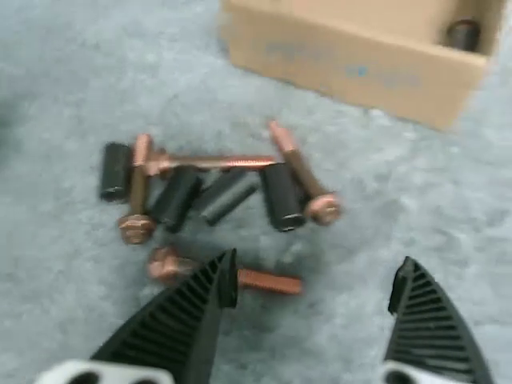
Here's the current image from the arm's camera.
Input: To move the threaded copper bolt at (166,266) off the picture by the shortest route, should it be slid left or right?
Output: left
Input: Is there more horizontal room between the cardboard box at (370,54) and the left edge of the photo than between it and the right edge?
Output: yes
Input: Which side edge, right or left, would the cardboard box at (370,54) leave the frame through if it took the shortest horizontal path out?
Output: right
